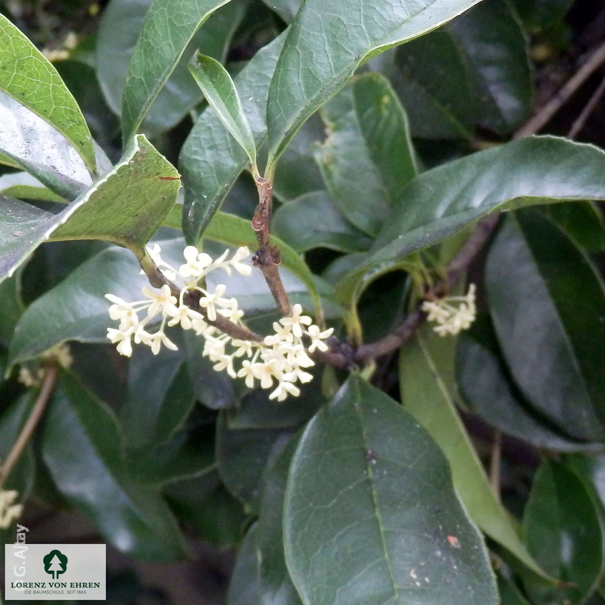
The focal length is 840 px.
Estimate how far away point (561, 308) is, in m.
0.25
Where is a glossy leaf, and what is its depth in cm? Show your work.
Position in the image: (454, 435)
Edges: (412, 342), (550, 578)
Span in pixels = sqrt((550 - 412)^2 + (578 - 342)^2) = 273 px
Physical span: about 7.6 cm
Distance = focal length * physical span / span in pixels = 840 * 7.6 / 273 = 23.4 cm
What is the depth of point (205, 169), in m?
0.19
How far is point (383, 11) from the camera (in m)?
0.17
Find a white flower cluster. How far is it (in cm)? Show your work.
Position in the image: (218, 344)
Edges: (105, 294), (314, 363)
Span in pixels = sqrt((314 - 105)^2 + (363 - 294)^2) = 220 px
Physical span: about 4.7 cm
Distance = focal length * physical span / span in pixels = 840 * 4.7 / 220 = 17.9 cm
